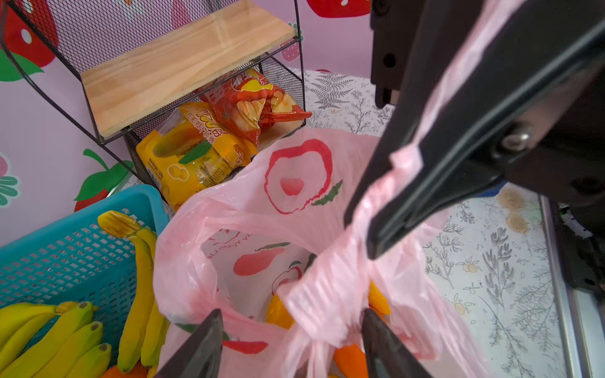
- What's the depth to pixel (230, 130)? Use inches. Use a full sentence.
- The depth of pixel (230, 130) is 13.8 inches.
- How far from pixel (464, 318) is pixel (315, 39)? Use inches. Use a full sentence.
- Measured in 3D, the distance from pixel (315, 39) to pixel (464, 318) is 23.8 inches.
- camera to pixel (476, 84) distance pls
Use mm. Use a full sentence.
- From the viewpoint of this photo, pixel (476, 84) is 51 millimetres away.
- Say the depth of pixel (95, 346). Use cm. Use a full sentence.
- The range from the camera to pixel (95, 346) is 24.0 centimetres.
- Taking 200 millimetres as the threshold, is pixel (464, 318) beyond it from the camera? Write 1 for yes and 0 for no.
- 1
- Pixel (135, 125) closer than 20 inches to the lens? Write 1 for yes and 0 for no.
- 1
